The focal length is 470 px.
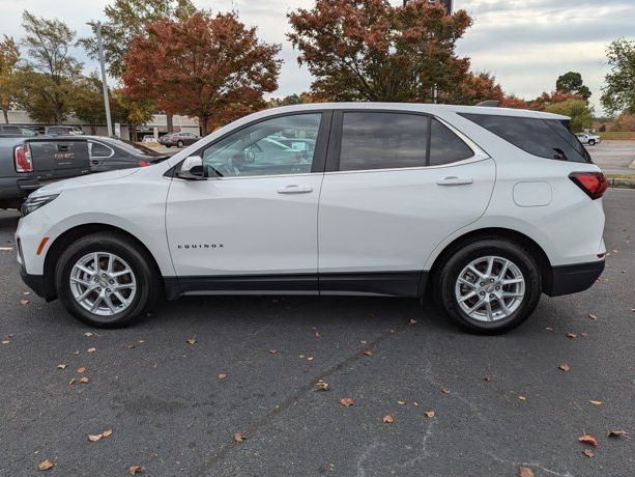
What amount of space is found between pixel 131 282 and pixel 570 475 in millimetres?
3198

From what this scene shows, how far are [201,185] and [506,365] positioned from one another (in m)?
2.57

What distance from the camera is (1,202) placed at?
739 centimetres

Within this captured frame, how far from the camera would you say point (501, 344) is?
140 inches

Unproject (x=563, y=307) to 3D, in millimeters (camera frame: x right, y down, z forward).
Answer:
(2260, 634, 4340)

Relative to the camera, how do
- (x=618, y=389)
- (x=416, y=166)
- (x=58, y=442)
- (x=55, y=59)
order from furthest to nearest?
(x=55, y=59)
(x=416, y=166)
(x=618, y=389)
(x=58, y=442)

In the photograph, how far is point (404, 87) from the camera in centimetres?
1688

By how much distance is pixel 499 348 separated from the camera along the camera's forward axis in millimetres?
3489

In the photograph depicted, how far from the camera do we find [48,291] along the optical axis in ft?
12.5

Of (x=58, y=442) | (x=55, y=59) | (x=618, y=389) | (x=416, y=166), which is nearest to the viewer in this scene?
(x=58, y=442)

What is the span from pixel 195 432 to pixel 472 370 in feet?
6.02

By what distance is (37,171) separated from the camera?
7202mm

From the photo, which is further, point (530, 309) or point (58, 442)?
point (530, 309)

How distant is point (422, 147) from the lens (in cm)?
366

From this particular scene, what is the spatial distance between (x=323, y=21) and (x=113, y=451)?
53.2ft

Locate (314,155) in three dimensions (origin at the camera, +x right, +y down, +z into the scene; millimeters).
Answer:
(-24, -647, 3655)

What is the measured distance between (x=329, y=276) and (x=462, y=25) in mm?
15529

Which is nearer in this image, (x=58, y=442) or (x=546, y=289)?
(x=58, y=442)

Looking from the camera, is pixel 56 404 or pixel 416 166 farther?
pixel 416 166

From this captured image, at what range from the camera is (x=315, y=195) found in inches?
139

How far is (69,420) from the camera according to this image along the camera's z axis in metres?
2.59

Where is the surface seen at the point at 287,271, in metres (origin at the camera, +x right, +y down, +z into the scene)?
(-0.23, 0.25, 3.65)

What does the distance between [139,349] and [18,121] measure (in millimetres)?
50049
